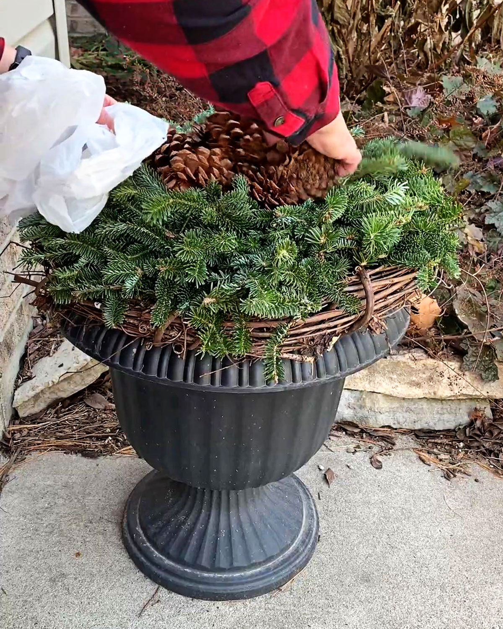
Input: Depth-wise, how much farther is the planter pedestal base seen at (x=220, y=535) than the shirt cuff seen at (x=291, y=116)?
Output: 46.2 cm
Input: Estimate the distance between the camera and the black urn planter seen at (x=224, y=458).
Output: 120.6 cm
Input: distance from camera to the surface at (x=215, y=369)?
Output: 105.8 cm
Input: Estimate depth: the surface at (x=175, y=60).
Output: 87.5 cm
Input: Let me know the depth of the surface at (x=158, y=483).
Output: 147.0 cm
Input: Not the pixel distance, the real one: how far is the shirt cuff seen at (x=291, y=116) from the black urn planter seen at (x=224, y=458)?
Output: 50.0 cm
